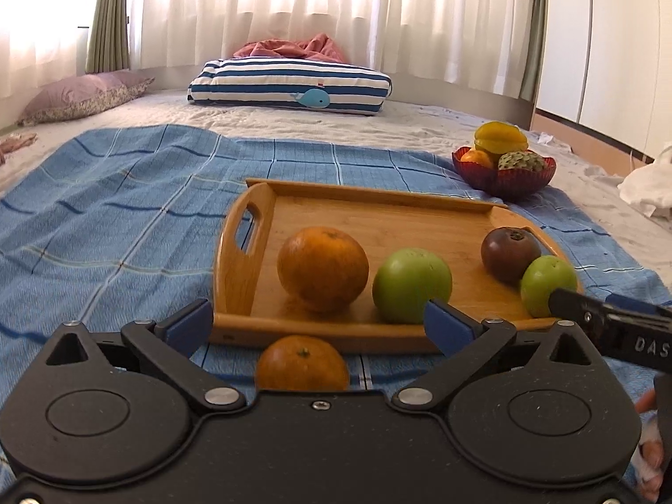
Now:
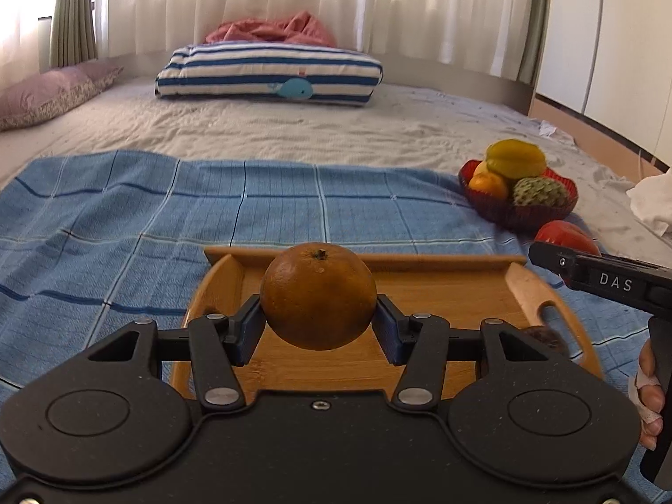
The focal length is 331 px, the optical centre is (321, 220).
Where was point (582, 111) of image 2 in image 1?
[577, 120]
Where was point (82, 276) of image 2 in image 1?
[141, 196]
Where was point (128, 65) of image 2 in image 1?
[159, 77]
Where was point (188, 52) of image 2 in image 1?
[219, 64]
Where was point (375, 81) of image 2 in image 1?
[385, 92]
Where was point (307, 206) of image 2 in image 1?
[325, 168]
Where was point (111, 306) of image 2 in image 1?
[167, 211]
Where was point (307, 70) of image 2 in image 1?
[325, 82]
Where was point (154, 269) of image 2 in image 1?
[203, 195]
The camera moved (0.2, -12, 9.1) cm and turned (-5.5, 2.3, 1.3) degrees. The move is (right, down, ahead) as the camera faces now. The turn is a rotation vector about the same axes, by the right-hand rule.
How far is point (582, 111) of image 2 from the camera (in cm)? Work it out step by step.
Match in image 1: (577, 120)
Lens distortion: too large to triangulate
Estimated depth ≈ 98.0 cm
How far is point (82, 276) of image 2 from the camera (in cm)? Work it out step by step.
Match in image 1: (141, 196)
Lens distortion: too large to triangulate
Estimated depth ≈ 27.3 cm
